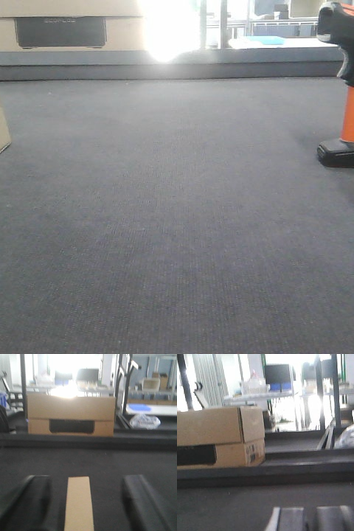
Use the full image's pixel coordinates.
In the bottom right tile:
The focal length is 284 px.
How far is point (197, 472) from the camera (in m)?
1.05
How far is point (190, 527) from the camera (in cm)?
80.4
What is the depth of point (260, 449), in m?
1.20
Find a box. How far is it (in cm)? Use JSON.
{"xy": [194, 437], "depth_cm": 103.8}
